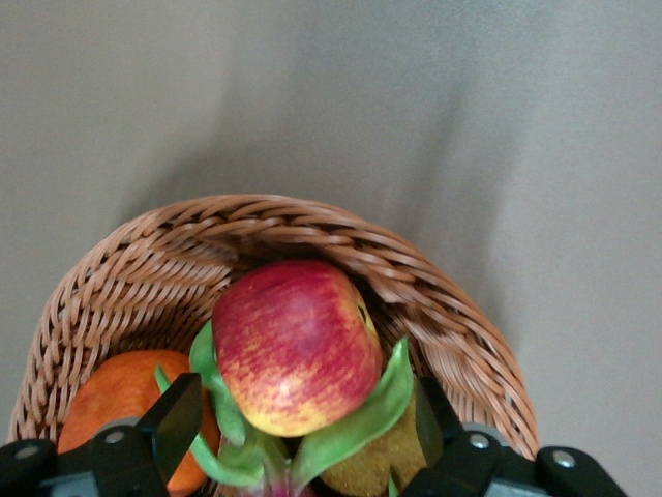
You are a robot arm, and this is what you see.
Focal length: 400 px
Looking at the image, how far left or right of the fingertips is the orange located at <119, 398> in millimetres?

left by 87

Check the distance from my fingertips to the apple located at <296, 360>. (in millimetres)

30

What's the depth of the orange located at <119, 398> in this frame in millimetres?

181

